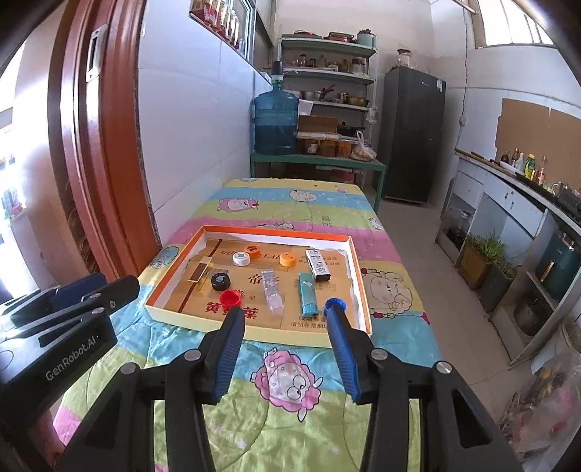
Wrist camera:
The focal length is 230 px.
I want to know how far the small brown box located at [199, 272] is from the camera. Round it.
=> 0.34 m
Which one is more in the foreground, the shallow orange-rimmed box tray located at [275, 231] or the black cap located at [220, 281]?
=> the black cap
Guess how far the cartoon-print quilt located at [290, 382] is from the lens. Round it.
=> 0.21 m
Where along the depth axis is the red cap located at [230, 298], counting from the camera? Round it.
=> 0.31 m
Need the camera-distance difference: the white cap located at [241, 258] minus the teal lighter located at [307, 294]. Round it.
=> 0.06 m
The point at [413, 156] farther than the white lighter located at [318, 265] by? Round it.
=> 1.63 m
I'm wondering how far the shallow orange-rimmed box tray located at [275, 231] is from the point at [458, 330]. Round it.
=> 1.06 m
